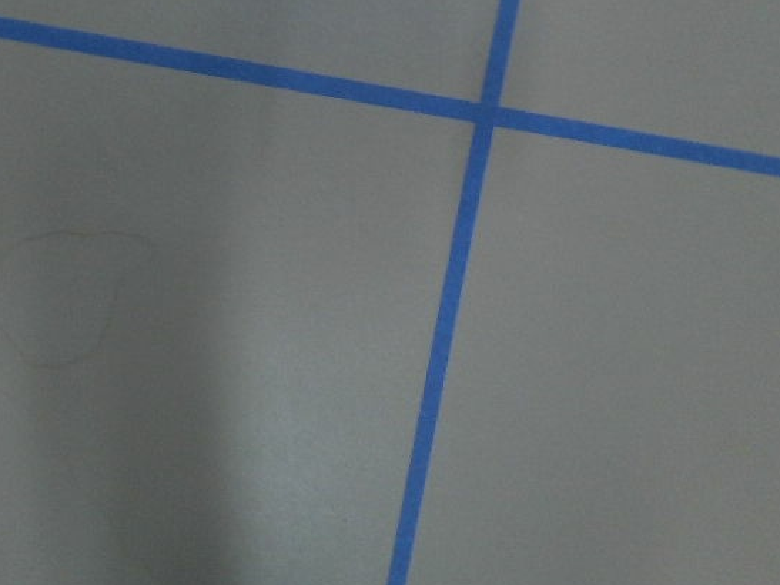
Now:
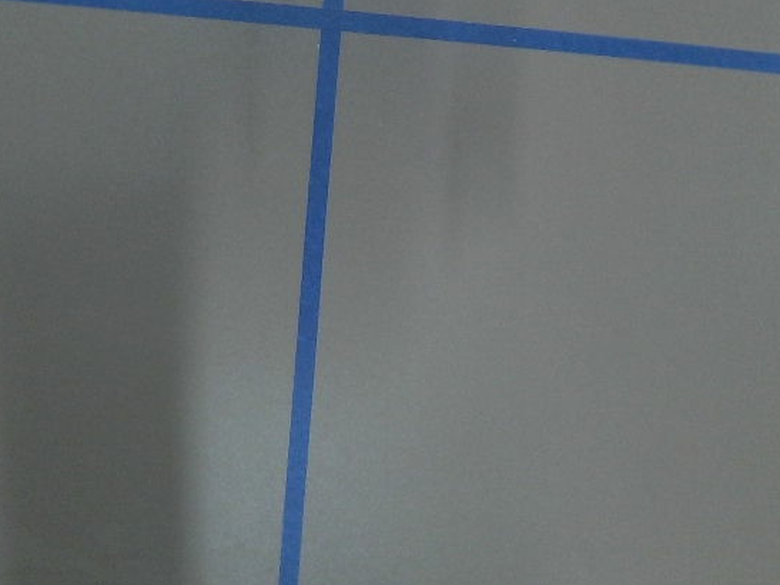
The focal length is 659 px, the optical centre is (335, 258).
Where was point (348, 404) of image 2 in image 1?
[460, 482]
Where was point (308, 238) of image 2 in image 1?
[440, 322]
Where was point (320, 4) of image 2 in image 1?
[477, 100]
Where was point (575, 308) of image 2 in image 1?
[685, 410]
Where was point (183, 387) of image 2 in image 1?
[306, 452]
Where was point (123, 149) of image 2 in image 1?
[274, 222]
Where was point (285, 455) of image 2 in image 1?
[396, 525]
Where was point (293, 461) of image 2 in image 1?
[402, 531]
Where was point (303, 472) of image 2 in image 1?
[410, 542]
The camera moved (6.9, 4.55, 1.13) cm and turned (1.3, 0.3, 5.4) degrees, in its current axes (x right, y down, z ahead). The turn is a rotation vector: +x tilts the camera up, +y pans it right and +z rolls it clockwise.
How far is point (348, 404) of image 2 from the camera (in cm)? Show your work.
In image 1: (460, 482)
Lens distortion: small
Without the rotation = (460, 482) rotated by (-1.3, -0.3, -5.4) degrees = (479, 486)
Shift in x = 479 − 348 = 131 px
Pixels from centre = 479 − 335 = 144 px
Depth = (focal length × move right − pixels from centre × move ahead) / shift = (659 × 6.9 − 144 × 1.13) / 131 = (4547.1 − 162.72) / 131 = 4384.38 / 131 = 33.5 cm
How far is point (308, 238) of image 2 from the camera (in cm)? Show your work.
In image 1: (440, 322)
Lens distortion: small
Without the rotation = (440, 322) rotated by (-1.3, -0.3, -5.4) degrees = (443, 327)
Shift in x = 443 − 308 = 135 px
Pixels from centre = 443 − 335 = 108 px
Depth = (focal length × move right − pixels from centre × move ahead) / shift = (659 × 6.9 − 108 × 1.13) / 135 = (4547.1 − 122.04) / 135 = 4425.06 / 135 = 32.8 cm
